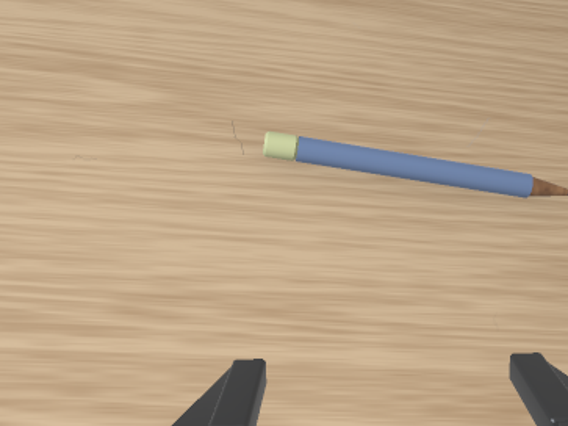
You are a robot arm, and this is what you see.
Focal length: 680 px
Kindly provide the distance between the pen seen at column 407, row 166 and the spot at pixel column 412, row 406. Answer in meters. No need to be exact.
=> 0.08 metres
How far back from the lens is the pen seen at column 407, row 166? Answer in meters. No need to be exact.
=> 0.24 metres
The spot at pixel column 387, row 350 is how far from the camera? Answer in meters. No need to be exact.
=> 0.21 metres
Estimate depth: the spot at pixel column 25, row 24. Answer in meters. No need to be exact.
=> 0.27 metres
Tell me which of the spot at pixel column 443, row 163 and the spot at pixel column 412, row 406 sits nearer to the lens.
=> the spot at pixel column 412, row 406
